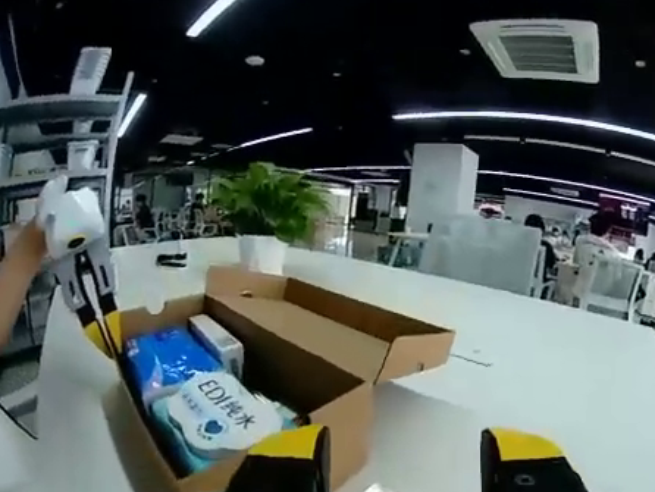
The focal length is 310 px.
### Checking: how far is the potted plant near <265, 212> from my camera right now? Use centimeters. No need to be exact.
85 centimeters

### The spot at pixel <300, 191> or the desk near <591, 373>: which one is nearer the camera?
The desk near <591, 373>

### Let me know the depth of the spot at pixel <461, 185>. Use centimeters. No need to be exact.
527 centimeters

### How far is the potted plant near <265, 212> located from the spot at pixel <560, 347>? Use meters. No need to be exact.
0.79 meters

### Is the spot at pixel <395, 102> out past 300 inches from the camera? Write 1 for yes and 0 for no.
0

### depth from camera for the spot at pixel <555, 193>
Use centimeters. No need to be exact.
422 centimeters

